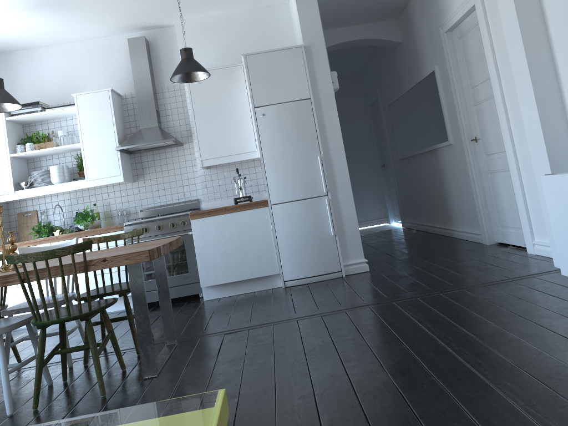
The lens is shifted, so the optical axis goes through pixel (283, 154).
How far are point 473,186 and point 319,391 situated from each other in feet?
12.2

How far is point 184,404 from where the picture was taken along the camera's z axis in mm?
6097

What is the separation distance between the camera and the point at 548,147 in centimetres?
355

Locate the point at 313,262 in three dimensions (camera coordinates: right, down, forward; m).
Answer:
(0.29, 1.06, 4.78)

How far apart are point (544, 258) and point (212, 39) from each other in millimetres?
4077

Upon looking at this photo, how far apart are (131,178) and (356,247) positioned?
2.66 metres

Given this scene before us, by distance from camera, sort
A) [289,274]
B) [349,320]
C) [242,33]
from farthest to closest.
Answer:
[242,33] > [289,274] > [349,320]

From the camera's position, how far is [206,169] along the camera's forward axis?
556 centimetres

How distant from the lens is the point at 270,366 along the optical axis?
8.52ft

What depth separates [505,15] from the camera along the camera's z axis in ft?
12.4

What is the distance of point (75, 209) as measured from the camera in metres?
5.61

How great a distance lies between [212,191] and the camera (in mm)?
5534

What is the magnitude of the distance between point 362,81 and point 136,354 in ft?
24.8

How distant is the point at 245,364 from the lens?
271 cm

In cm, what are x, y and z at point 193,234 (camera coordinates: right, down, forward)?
(-89, 78, 480)

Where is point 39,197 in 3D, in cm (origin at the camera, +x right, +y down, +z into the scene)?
(-281, 49, 561)

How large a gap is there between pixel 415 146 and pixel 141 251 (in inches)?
206

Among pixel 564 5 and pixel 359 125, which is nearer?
pixel 564 5

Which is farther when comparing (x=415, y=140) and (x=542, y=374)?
(x=415, y=140)

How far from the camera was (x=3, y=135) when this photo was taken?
5.29m

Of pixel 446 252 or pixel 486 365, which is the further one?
pixel 446 252

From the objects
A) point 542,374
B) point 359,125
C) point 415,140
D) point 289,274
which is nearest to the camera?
point 542,374

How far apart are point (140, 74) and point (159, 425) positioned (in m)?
4.99
